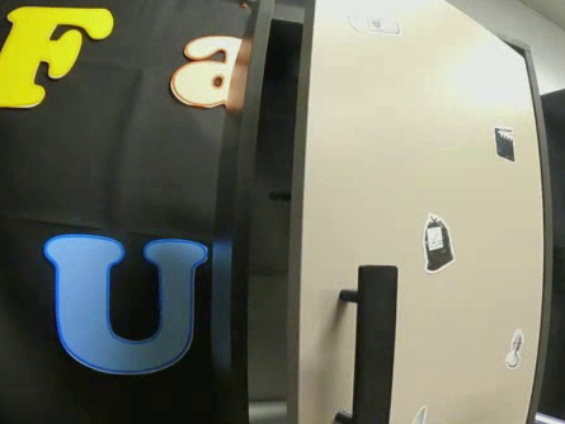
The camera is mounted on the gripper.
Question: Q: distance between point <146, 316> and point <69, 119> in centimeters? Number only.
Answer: 46.9

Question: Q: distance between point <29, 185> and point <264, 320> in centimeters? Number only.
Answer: 53.1

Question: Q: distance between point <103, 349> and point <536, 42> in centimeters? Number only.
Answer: 201.3

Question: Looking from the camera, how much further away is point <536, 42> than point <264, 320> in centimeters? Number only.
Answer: 80.7

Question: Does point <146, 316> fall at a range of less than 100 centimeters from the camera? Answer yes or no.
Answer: Yes

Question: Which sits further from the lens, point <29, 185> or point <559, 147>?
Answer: point <559, 147>

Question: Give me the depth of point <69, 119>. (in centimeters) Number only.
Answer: 72.7

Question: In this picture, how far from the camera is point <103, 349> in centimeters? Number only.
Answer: 67.4

